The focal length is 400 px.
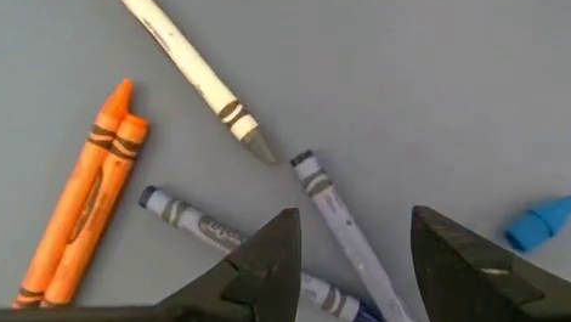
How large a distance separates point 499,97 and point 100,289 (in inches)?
6.05

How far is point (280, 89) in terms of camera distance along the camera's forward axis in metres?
0.138

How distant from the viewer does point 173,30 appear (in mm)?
137

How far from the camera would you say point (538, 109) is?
0.125 m

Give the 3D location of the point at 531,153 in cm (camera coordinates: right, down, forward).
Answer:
(8.2, -0.2, 12.5)

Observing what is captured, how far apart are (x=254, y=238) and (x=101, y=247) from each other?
85 mm

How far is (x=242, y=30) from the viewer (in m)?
0.140

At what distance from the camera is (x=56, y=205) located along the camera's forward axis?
14.2cm

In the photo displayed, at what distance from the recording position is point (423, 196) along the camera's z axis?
0.424 feet

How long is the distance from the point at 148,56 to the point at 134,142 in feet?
0.104

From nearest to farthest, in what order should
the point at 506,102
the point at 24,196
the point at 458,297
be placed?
1. the point at 458,297
2. the point at 506,102
3. the point at 24,196

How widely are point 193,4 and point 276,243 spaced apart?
0.099 meters

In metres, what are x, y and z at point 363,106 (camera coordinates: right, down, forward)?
(0.027, -0.019, 0.133)

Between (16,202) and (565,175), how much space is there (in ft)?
0.629

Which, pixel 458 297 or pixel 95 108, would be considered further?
pixel 95 108

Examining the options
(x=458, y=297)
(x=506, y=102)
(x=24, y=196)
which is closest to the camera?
(x=458, y=297)

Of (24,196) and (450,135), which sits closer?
(450,135)

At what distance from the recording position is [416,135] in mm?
130

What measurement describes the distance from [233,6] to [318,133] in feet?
0.176

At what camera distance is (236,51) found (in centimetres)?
14.0

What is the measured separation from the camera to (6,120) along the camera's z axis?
0.497 ft

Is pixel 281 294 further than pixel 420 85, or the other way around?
pixel 420 85

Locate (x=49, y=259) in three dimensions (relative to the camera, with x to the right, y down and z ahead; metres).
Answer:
(-0.080, 0.033, 0.139)
